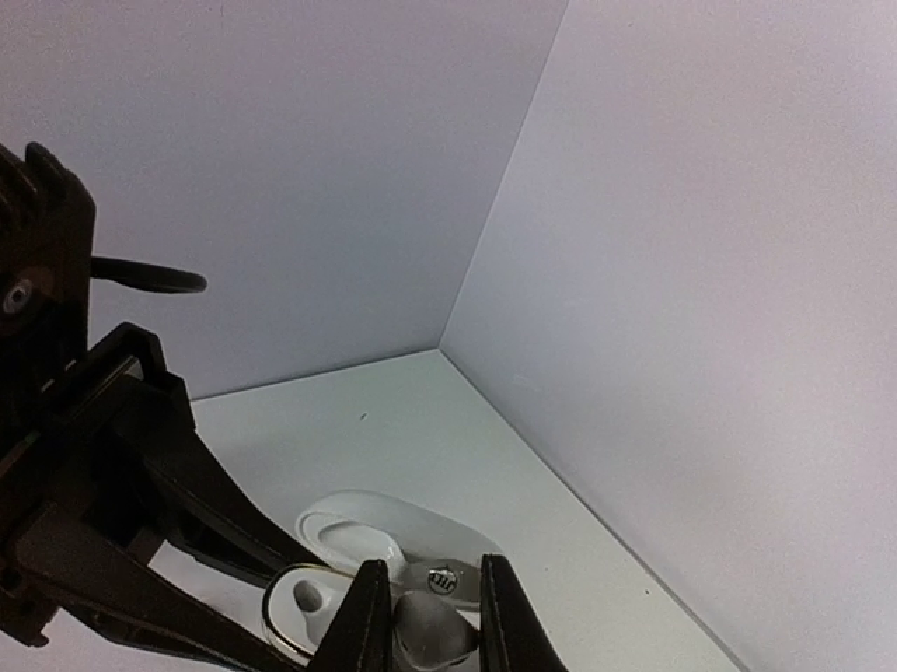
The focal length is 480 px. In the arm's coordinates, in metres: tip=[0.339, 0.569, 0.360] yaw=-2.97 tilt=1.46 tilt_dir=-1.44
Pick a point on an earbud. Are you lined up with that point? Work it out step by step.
Earbud: at (435, 637)
Where the gripper would land if lowered straight down: (435, 582)
Offset right in the image ≈ 0.000 m
Offset up in the image ≈ -0.014 m
Image right, in the arm's axes = (cos(yaw), sin(yaw)) = (cos(-2.97), sin(-2.97)) = (-0.985, -0.171)
Image up, in the arm's axes = (-sin(yaw), cos(yaw)) = (0.171, -0.985)
Move = offset right × image right + offset up × image up = 0.000 × (-0.985, -0.171) + (-0.014) × (0.171, -0.985) = (-0.002, 0.014) m
Goal = tip + move = (0.339, 0.569) + (-0.002, 0.014) = (0.337, 0.583) m
Length of the move = √((-0.002)² + 0.014²) = 0.014 m
Lined up (within 0.02 m)? 0.014 < 0.02, so yes
